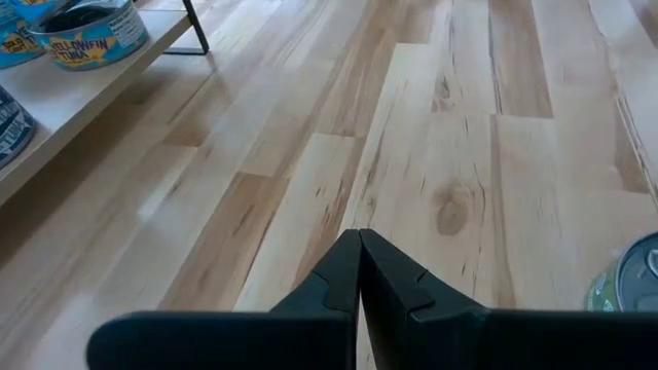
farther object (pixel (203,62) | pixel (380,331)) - Pixel (203,62).
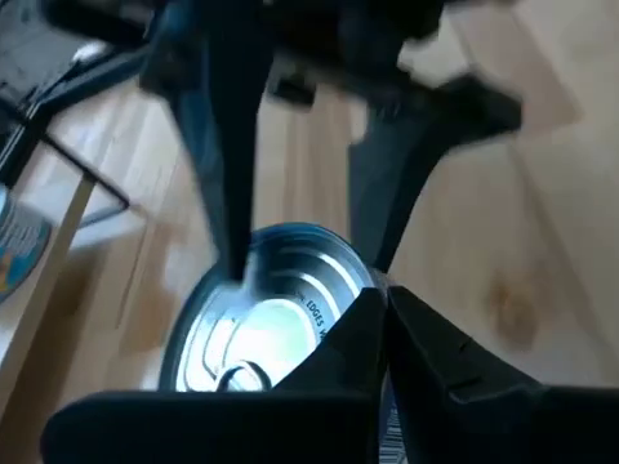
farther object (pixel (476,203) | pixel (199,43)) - Pixel (476,203).
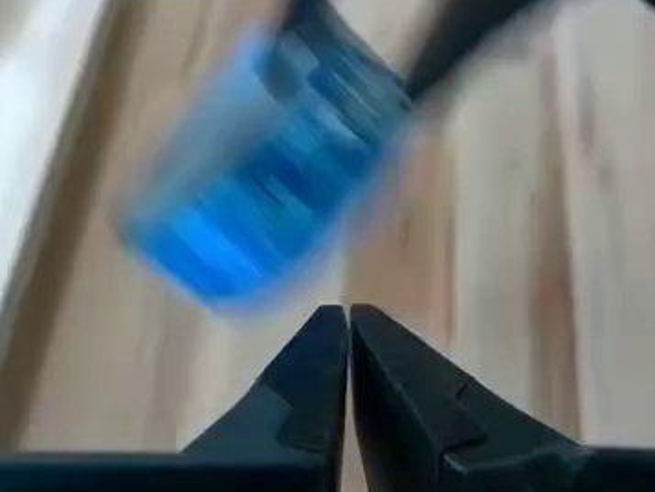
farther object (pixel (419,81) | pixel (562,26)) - Pixel (562,26).
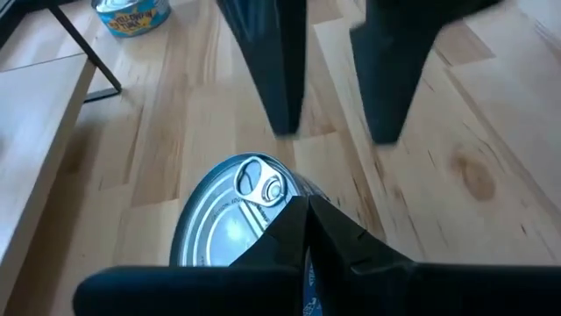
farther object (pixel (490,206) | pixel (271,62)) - Pixel (490,206).
